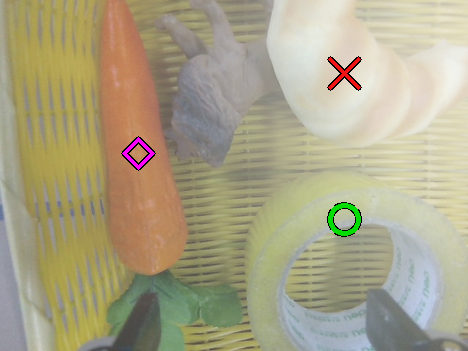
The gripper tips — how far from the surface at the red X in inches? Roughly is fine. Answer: 4 inches
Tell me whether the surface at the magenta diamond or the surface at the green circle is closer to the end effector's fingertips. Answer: The surface at the green circle
